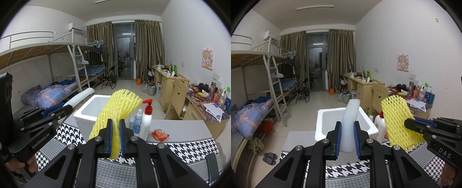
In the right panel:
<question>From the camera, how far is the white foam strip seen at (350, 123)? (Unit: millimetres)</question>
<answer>Roughly 123mm.</answer>
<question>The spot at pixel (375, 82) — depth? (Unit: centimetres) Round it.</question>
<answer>Roughly 201cm.</answer>
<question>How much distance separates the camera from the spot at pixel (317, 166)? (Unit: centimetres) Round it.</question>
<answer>Roughly 5cm.</answer>
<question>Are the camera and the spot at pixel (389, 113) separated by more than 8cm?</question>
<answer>Yes.</answer>
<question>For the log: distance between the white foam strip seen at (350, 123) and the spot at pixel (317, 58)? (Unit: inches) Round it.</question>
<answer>Roughly 152in.</answer>
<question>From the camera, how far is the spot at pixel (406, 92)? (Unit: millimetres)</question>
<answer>Roughly 1128mm.</answer>
